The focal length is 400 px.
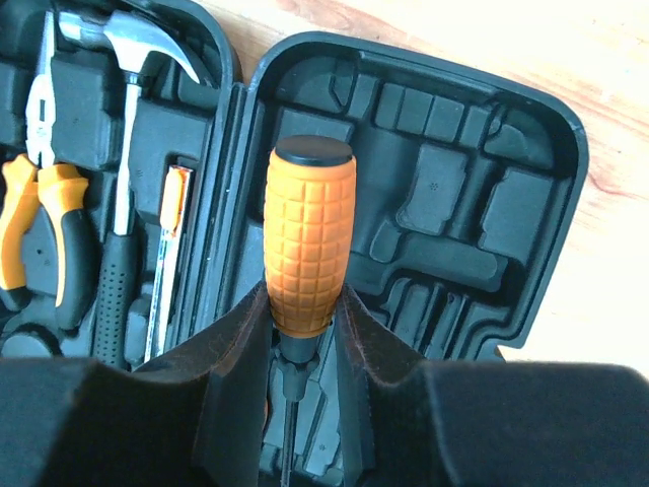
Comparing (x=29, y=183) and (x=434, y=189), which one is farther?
(x=29, y=183)

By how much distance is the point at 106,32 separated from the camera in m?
0.179

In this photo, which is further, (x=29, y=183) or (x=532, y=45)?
(x=29, y=183)

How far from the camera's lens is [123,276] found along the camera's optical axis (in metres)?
0.216

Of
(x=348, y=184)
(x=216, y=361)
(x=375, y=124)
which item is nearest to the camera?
(x=216, y=361)

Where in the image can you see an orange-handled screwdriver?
(309, 244)

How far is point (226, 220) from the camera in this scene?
0.615 ft

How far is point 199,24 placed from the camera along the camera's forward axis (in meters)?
0.166

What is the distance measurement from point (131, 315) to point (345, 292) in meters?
0.145

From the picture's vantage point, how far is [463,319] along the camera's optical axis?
18.8cm

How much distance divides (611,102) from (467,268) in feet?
0.323

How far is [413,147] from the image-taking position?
178 mm

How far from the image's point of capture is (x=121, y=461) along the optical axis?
0.041m

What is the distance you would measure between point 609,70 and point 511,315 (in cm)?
11.8

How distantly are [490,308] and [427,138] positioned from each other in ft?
0.278

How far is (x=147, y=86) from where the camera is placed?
18.9cm

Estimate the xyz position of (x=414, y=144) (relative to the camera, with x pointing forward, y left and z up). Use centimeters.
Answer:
(17.8, -4.2, 4.3)

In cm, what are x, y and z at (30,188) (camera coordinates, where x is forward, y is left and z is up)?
(20.6, 15.3, 2.8)
